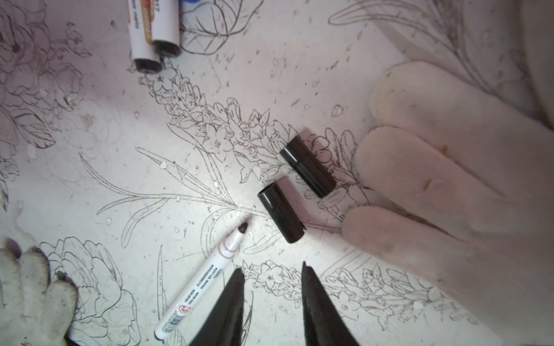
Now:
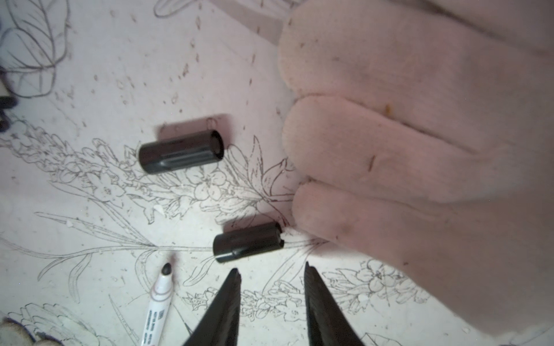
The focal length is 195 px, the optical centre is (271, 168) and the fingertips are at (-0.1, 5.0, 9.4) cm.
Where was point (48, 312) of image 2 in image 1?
[85, 250]
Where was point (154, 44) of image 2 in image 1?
[318, 41]
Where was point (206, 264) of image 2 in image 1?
[277, 235]
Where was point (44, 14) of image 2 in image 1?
[241, 0]
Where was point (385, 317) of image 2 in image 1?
[434, 332]
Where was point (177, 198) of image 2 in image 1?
[279, 165]
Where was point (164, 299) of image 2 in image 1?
[230, 257]
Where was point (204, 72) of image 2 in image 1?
[349, 70]
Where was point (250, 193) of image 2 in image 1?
[347, 176]
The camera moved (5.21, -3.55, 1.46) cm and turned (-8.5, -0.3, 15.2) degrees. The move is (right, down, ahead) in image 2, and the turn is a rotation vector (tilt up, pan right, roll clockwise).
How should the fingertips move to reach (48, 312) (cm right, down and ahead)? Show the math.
Match in image 1: (85, 250)
Lens distortion: small
Corrected for the turn = (85, 250) rotated by (8.5, 0.3, -15.2) degrees = (121, 259)
Shift in x = 121 - 48 = 73 px
Pixels from centre = 121 - 271 = -150 px
Depth = (focal length * move right - pixels from centre * move ahead) / shift = (195 * 5.21 - (-150) * 1.46) / 73 = (1015.95 - (-219)) / 73 = 1234.95 / 73 = 16.9 cm
Right of the camera ≈ -19.4 cm
Down from the camera ≈ 11.7 cm
Offset = (right, down, depth) - fingertips = (-19.4, 11.7, 16.9) - (-0.1, 5.0, 9.4) = (-19.3, 6.7, 7.5) cm
If I closed now, would that point be between the fingertips? no
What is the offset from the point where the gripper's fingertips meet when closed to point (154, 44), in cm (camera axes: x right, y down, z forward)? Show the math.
Match in image 1: (318, 41)
Lens distortion: small
Corrected for the turn = (318, 41) rotated by (8.5, 0.3, -15.2) degrees = (282, -14)
Shift in x = 282 - 154 = 128 px
Pixels from centre = 282 - 271 = 11 px
Depth = (focal length * move right - pixels from centre * move ahead) / shift = (195 * 5.21 - 11 * 1.46) / 128 = (1015.95 - 16.06) / 128 = 999.89 / 128 = 7.8 cm
Right of the camera ≈ -4.7 cm
Down from the camera ≈ -4.6 cm
Offset = (right, down, depth) - fingertips = (-4.7, -4.6, 7.8) - (-0.1, 5.0, 9.4) = (-4.6, -9.6, -1.6) cm
If I closed now, would that point be between the fingertips? no
